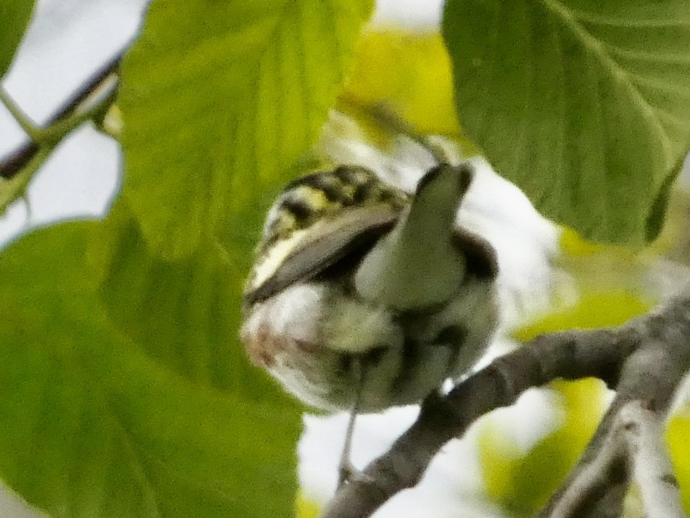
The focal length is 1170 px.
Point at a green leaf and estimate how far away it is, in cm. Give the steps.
Location: (179, 307)
Endpoints: (97, 228), (296, 411)
Span in pixels = √((296 − 97)² + (411 − 228)²) = 270 px
Physical span ≈ 5.5 cm
Depth = focal length × physical span / span in pixels = 1170 × 5.5 / 270 = 23.8 cm
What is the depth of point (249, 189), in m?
0.21
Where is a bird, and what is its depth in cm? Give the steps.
Location: (370, 291)
Endpoints: (281, 383), (473, 171)
Span in pixels = √((473 − 281)² + (383 − 171)²) = 286 px
Physical span ≈ 5.4 cm
Depth = focal length × physical span / span in pixels = 1170 × 5.4 / 286 = 22.1 cm
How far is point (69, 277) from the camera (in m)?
0.24
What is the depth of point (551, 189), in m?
0.20
